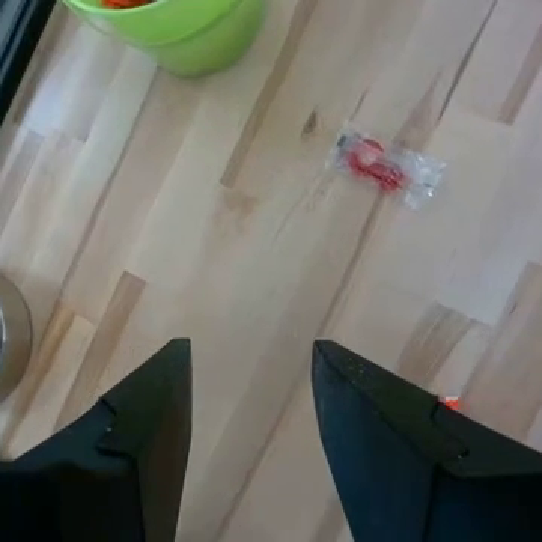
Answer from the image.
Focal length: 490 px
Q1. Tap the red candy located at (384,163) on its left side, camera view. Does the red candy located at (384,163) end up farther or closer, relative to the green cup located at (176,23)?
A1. farther

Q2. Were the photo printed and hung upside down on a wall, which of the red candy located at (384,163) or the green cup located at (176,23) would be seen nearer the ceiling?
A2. the red candy

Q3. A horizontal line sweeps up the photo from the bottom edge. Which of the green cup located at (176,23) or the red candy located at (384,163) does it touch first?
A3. the red candy

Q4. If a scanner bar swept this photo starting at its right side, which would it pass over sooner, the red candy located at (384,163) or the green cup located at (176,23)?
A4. the red candy

